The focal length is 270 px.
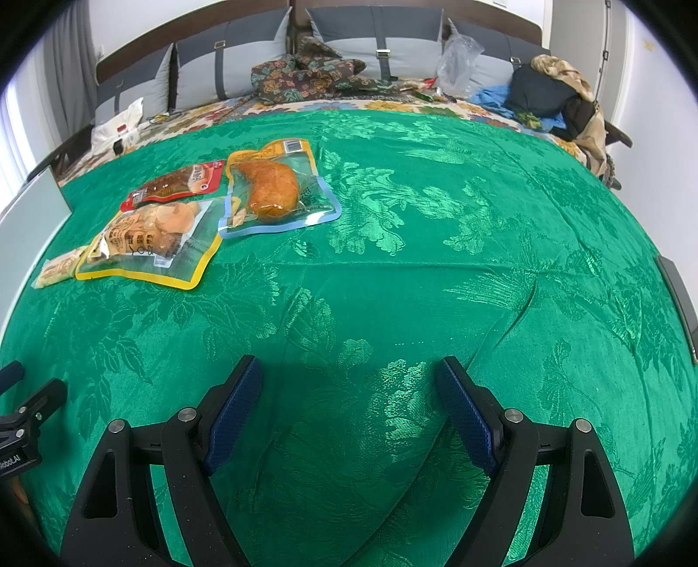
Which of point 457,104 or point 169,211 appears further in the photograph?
point 457,104

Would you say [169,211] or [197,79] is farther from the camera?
[197,79]

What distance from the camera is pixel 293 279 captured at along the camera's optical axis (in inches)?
5.95

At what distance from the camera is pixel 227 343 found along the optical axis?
127mm

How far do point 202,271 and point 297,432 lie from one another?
0.110 m

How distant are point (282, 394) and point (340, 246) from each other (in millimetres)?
96

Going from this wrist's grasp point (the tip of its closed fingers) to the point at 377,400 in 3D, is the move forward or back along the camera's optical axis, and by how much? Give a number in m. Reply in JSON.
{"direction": "back", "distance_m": 0.020}

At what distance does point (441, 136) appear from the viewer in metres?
0.297

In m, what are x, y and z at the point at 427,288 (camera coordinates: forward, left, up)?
(0.146, -0.046, 0.000)

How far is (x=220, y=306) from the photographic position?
5.53 inches

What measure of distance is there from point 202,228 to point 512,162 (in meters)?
0.347

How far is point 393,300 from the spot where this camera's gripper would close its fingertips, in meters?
0.040

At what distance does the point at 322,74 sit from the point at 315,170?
2.328 ft

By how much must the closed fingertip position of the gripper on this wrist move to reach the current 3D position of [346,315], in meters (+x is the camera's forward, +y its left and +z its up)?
(0.007, 0.001, 0.023)

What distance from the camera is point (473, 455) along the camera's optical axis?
67mm

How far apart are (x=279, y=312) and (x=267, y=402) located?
0.159ft

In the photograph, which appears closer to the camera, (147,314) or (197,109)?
(147,314)

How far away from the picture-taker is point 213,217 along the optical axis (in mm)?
178

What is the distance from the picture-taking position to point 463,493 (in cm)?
8.0

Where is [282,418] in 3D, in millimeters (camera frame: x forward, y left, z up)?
(104, 27, -56)

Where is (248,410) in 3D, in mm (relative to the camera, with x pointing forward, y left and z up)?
(94, 38, -48)

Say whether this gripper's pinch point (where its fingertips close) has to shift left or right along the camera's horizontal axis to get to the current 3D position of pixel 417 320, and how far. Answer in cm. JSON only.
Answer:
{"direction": "right", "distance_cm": 3.6}

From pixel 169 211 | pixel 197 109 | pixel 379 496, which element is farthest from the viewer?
pixel 197 109

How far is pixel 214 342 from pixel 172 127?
0.989 metres

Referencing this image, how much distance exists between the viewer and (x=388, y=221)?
0.595 feet

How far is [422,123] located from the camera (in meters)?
0.331

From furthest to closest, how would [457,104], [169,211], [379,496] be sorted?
[457,104]
[169,211]
[379,496]
